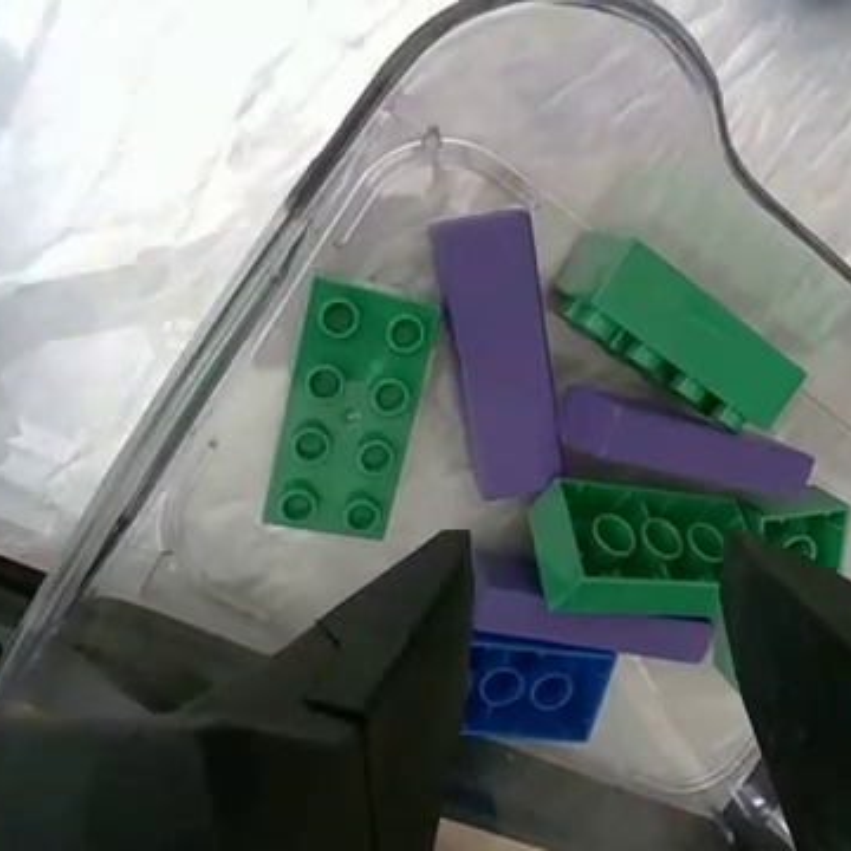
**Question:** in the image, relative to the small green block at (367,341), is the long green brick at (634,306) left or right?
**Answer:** Right.

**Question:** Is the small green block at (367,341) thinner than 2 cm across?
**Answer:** Nope.

